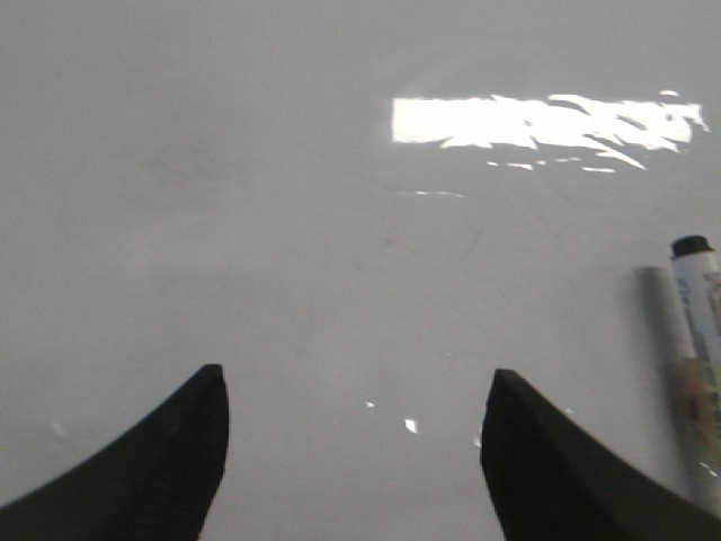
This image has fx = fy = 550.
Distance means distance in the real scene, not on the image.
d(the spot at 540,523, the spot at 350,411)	14.5 cm
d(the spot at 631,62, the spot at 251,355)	21.9 cm
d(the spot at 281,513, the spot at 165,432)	15.6 cm
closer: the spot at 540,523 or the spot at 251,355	The spot at 540,523
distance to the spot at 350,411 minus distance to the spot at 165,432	14.3 cm
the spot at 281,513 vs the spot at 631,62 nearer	The spot at 281,513
